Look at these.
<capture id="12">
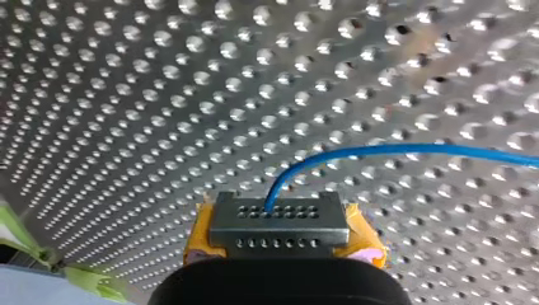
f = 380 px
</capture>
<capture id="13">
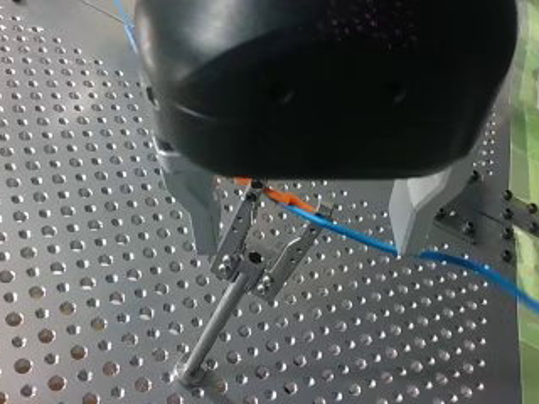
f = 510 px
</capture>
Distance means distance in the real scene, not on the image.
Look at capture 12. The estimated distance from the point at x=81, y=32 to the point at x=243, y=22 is 10.7 cm.
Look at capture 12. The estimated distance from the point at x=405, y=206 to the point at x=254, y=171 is 9.5 cm.
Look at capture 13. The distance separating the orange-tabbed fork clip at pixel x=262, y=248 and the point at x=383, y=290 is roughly 19.9 cm.
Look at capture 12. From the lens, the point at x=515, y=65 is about 15.2 cm away.
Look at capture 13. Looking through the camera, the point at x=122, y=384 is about 28.1 cm away.
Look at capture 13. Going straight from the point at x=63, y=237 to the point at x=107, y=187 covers 5.3 cm.
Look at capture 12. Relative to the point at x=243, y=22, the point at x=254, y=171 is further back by 6.8 cm.
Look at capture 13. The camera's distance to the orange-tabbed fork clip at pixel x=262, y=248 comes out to 21.9 cm.
